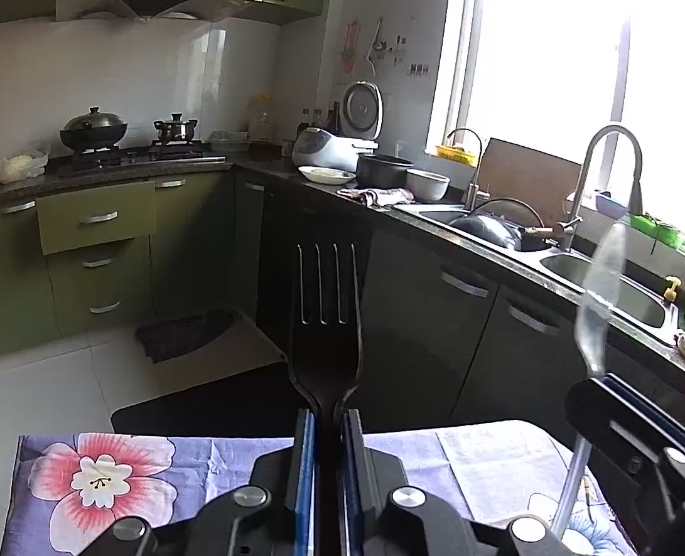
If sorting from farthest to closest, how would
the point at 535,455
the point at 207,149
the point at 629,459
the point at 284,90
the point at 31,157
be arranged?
the point at 284,90 → the point at 207,149 → the point at 31,157 → the point at 535,455 → the point at 629,459

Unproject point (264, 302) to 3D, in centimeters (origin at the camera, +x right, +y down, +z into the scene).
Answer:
(-34.3, 10.4, 168.3)

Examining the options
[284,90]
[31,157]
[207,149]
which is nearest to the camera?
[31,157]

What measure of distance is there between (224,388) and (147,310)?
57.7cm

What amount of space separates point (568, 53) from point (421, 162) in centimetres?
78.7

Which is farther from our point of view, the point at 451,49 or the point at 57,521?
the point at 451,49

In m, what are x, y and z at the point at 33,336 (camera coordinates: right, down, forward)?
(-1.377, 0.212, 1.306)

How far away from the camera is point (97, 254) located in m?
1.387

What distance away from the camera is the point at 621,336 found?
0.584 metres

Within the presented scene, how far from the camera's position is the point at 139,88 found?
1.682 m

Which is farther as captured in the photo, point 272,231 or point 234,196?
point 234,196

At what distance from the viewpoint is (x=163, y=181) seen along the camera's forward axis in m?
1.471

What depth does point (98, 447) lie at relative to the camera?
0.312 metres

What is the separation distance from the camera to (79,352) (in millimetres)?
1475

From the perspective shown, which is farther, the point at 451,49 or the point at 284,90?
the point at 284,90

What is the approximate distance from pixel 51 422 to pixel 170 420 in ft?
1.642

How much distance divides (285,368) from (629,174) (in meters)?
1.590

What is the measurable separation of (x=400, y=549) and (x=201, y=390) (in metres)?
1.532

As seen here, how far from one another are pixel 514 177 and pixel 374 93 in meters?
0.666

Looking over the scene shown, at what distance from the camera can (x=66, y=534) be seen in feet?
0.693

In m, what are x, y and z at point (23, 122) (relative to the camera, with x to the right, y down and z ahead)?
(-1.550, -0.850, 1.316)

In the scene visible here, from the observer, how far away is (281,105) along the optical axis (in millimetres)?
2133

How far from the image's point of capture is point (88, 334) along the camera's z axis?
1512 millimetres
